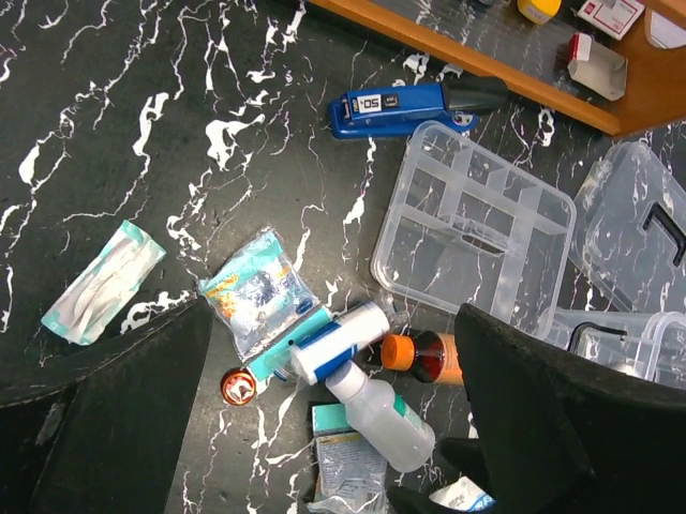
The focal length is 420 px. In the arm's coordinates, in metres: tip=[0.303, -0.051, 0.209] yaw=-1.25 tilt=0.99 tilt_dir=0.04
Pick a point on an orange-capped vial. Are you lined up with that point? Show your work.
Orange-capped vial: pixel (239, 388)
Where the gripper would land, going straight down: (240, 298)
Error right in the picture: about 0.002 m
Error up in the picture: about -0.069 m
Picture right, in the arm's axes = (cos(yaw), sin(yaw)) = (cos(-1.25), sin(-1.25)) = (0.315, -0.949)
Picture up, in the arm's axes = (-sin(yaw), cos(yaw)) = (0.949, 0.315)
Move = error right * picture right + error up * picture up = 0.002 * (0.315, -0.949) + (-0.069) * (0.949, 0.315) = (-0.065, -0.024) m
Target = tip + move = (0.303, -0.051) + (-0.065, -0.024) = (0.238, -0.075) m
Length of the move = sqrt((-0.065)^2 + (-0.024)^2) = 0.069 m
Lined up (within 0.02 m)? 0.069 >= 0.02, so no
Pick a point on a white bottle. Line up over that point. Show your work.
White bottle: pixel (377, 412)
Where the gripper would land, going straight down: (240, 298)
Error right in the picture: about 0.102 m
Error up in the picture: about -0.089 m
Picture right, in the arm's axes = (cos(yaw), sin(yaw)) = (cos(-1.25), sin(-1.25)) = (0.315, -0.949)
Picture up, in the arm's axes = (-sin(yaw), cos(yaw)) = (0.949, 0.315)
Move = error right * picture right + error up * picture up = 0.102 * (0.315, -0.949) + (-0.089) * (0.949, 0.315) = (-0.052, -0.125) m
Target = tip + move = (0.303, -0.051) + (-0.052, -0.125) = (0.251, -0.176) m
Length of the move = sqrt((-0.052)^2 + (-0.125)^2) = 0.135 m
Lined up already (within 0.02 m)? 0.135 >= 0.02, so no
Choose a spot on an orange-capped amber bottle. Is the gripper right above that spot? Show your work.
Orange-capped amber bottle: pixel (427, 356)
Where the gripper would land, going straight down: (240, 298)
Error right in the picture: about 0.148 m
Error up in the picture: about -0.048 m
Picture right, in the arm's axes = (cos(yaw), sin(yaw)) = (cos(-1.25), sin(-1.25)) = (0.315, -0.949)
Picture up, in the arm's axes = (-sin(yaw), cos(yaw)) = (0.949, 0.315)
Move = error right * picture right + error up * picture up = 0.148 * (0.315, -0.949) + (-0.048) * (0.949, 0.315) = (0.001, -0.156) m
Target = tip + move = (0.303, -0.051) + (0.001, -0.156) = (0.304, -0.207) m
Length of the move = sqrt(0.001^2 + (-0.156)^2) = 0.156 m
Lined up (within 0.02 m)? 0.156 >= 0.02, so no
